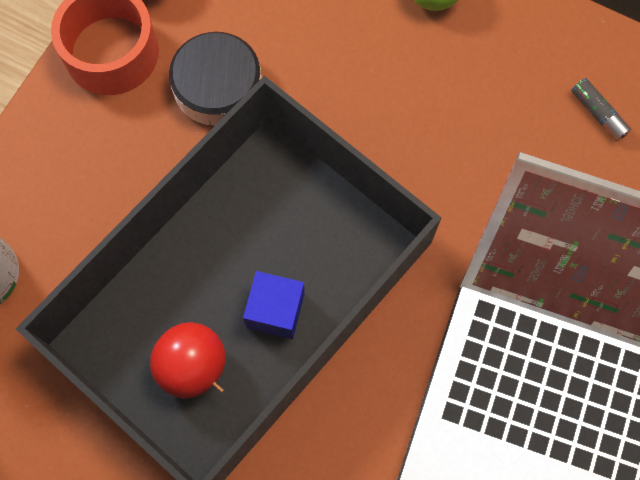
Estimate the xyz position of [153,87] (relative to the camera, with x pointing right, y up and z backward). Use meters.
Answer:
(-0.160, 0.147, -0.901)

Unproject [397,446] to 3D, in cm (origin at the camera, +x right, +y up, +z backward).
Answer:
(6.6, -17.7, -80.3)

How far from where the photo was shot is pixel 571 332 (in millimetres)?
819

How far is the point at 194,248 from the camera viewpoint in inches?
33.51

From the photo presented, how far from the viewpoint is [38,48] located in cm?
169.0

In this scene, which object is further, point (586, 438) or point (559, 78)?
point (559, 78)

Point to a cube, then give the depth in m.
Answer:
(274, 305), 0.792 m

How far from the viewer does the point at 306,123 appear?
82.5 cm

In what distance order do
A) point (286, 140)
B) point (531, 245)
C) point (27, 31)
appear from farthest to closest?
point (27, 31) → point (286, 140) → point (531, 245)

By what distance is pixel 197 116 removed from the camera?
2.860ft

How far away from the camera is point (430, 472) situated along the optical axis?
785 millimetres

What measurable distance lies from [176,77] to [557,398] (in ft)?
1.46

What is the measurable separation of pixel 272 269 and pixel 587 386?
293mm

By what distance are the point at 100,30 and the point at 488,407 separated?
0.51 metres

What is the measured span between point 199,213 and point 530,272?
301 mm

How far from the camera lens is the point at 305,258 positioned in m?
0.85

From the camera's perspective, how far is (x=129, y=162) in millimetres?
879

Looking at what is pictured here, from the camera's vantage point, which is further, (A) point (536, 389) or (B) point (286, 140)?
(B) point (286, 140)
